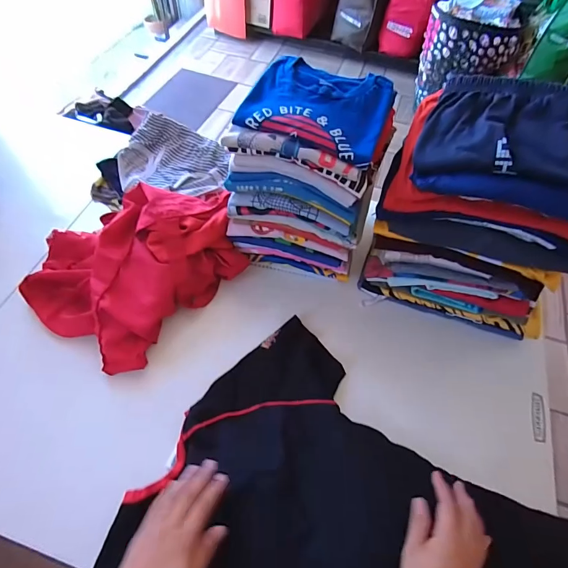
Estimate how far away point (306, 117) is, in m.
0.490
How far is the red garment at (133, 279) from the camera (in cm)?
61.6
